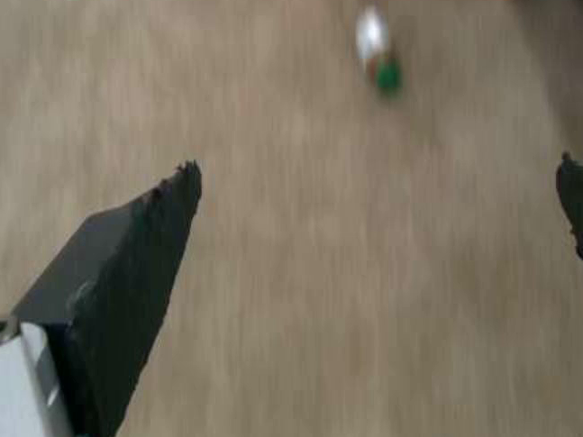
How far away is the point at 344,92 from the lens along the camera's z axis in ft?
2.135

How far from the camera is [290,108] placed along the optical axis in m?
0.638

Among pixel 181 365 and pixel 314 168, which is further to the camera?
pixel 314 168

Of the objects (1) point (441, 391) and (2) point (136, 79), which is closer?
(1) point (441, 391)

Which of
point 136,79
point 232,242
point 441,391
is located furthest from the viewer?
point 136,79

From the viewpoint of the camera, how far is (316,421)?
0.450m

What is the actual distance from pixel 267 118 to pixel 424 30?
30.0cm

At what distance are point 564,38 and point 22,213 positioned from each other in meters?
0.838

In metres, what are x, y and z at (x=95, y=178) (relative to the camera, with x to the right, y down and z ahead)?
(-0.246, -0.039, 0.589)

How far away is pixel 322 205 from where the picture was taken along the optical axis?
1.848ft

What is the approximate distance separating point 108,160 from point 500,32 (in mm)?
630

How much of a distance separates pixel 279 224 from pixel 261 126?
12.7 cm

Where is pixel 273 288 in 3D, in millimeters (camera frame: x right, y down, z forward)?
(-18, 60, 515)

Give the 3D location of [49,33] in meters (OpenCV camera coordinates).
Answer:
(-0.369, -0.215, 0.708)

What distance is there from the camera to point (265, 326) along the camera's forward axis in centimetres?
49.6

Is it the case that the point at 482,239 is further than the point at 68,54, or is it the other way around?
the point at 68,54

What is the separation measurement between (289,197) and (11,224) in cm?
32.9

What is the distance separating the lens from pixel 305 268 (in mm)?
525

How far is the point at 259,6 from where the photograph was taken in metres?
0.740

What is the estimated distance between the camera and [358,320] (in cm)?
49.4

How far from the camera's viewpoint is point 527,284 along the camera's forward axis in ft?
1.650

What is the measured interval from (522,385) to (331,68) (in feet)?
1.400

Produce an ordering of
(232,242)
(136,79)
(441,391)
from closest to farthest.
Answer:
(441,391) < (232,242) < (136,79)
